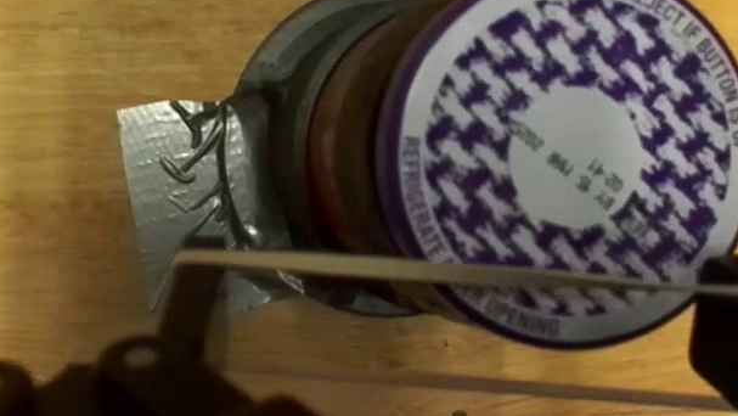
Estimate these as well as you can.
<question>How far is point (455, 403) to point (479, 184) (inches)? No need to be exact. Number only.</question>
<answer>6</answer>
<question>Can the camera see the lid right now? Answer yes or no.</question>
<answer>Yes</answer>
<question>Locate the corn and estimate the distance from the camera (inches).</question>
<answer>No corn visible</answer>
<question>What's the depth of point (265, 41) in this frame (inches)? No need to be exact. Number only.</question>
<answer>11</answer>
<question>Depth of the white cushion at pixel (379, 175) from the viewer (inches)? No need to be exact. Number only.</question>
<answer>Not found</answer>
